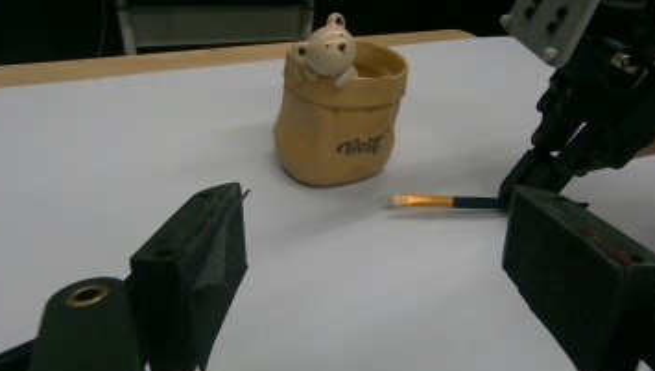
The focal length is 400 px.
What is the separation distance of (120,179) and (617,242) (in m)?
0.257

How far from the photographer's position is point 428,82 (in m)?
0.443

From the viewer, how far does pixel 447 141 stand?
34.3 cm

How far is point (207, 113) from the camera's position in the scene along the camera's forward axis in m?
0.332

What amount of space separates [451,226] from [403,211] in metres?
0.032

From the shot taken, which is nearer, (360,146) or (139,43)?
(360,146)

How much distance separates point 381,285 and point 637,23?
17.3 centimetres

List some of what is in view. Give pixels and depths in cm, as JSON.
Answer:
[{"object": "holder", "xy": [340, 119], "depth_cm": 23.9}, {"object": "bear", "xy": [329, 50], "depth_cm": 20.9}, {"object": "brush", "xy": [434, 202], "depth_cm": 26.1}]

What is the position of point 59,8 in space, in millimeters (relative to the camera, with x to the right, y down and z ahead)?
(-923, -612, 1394)

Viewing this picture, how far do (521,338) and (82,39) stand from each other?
5.696 feet

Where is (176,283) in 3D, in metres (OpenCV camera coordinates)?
(-0.026, 0.017, 0.068)

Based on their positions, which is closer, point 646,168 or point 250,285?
point 250,285

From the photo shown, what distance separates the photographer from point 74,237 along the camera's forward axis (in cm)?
21.1

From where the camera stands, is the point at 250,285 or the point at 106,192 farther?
the point at 106,192

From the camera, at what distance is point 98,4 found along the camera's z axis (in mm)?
1432

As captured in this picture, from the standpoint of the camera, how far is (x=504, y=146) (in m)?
0.347

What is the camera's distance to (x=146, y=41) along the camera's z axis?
5.072ft

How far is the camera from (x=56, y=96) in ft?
1.058
